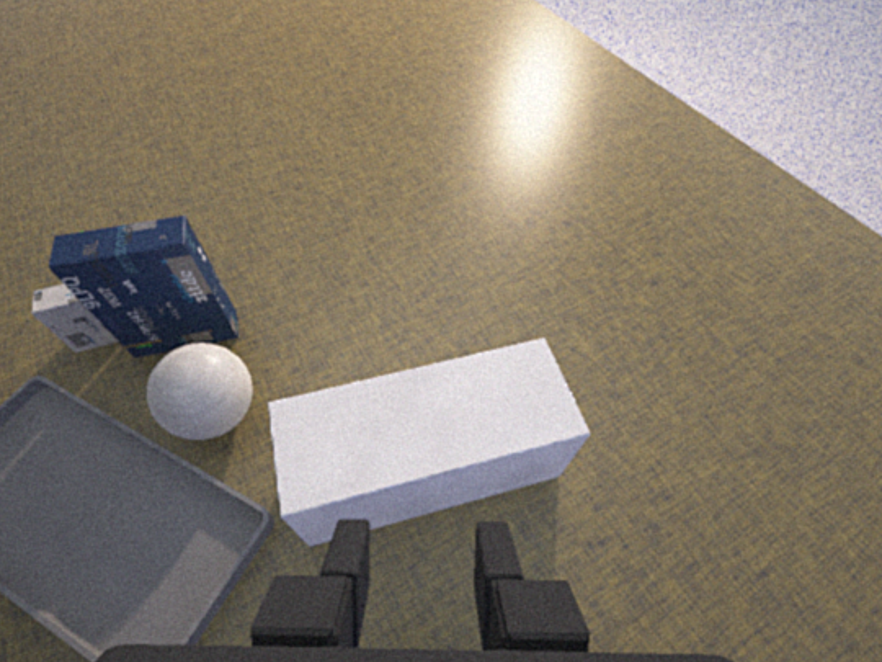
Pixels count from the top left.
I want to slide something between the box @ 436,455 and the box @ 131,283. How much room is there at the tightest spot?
0.115 metres

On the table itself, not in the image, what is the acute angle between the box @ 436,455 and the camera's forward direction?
72 deg

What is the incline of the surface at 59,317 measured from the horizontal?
90 deg

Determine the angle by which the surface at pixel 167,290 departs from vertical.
0 deg

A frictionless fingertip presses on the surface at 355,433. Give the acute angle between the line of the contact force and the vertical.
0 deg

